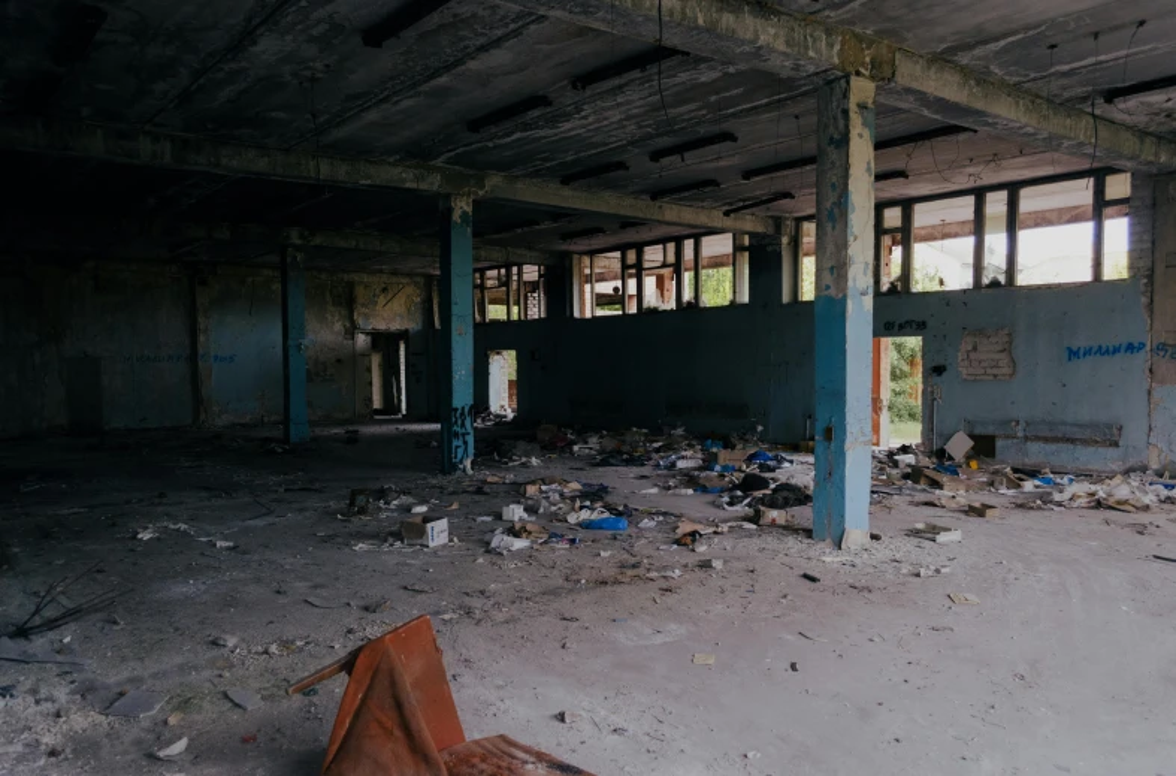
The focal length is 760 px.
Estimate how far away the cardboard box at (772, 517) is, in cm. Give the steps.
Edge pixels: (756, 520), (788, 521)
Physical size ≈ 31.8 cm
Apparent size = sqrt((788 - 756)^2 + (521 - 520)^2) = 32 px
Depth = focal length * physical size / apparent size = 760 * 31.8 / 32 = 755.2 cm
